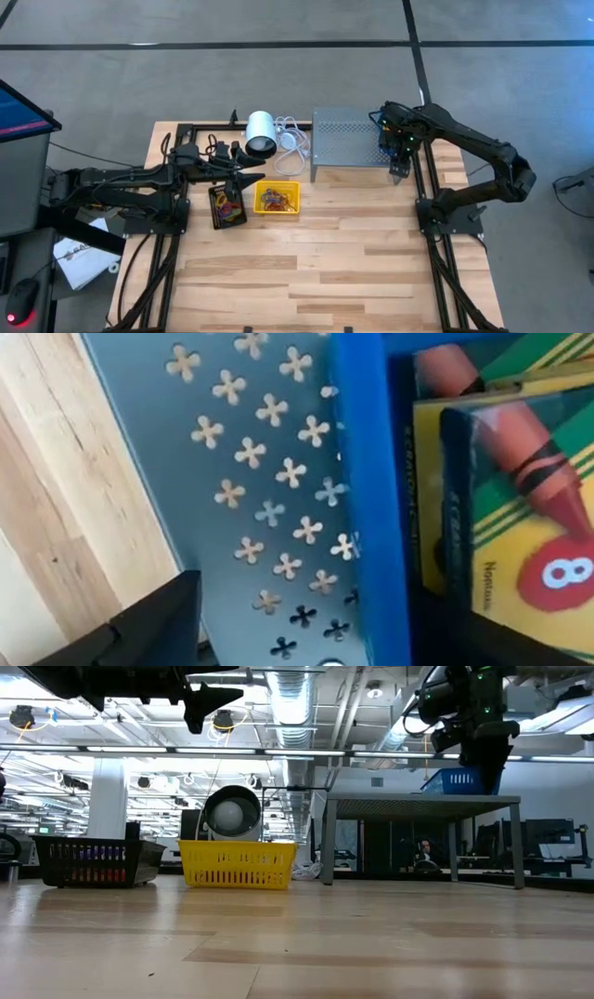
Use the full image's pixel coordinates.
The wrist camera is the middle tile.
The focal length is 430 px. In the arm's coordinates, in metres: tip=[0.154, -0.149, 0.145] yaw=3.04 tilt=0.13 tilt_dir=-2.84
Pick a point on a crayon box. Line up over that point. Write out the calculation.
Crayon box: pixel (566, 539)
Where the gripper would land: (284, 574)
Error right in the picture: about 0.056 m
Error up in the picture: about 0.018 m
Picture right, in the arm's axes = (cos(yaw), sin(yaw)) = (cos(3.04), sin(3.04)) = (-0.995, 0.101)
Picture up, in the arm's axes = (-sin(yaw), cos(yaw)) = (-0.101, -0.995)
Move = error right * picture right + error up * picture up = 0.056 * (-0.995, 0.101) + 0.018 * (-0.101, -0.995) = (-0.058, -0.012) m
New position = tip + move = (0.154, -0.149) + (-0.058, -0.012) = (0.096, -0.161) m
Distance to move = sqrt((-0.058)^2 + (-0.012)^2) = 0.059 m
Already lined up (within 0.02 m)? 0.059 >= 0.02, so no
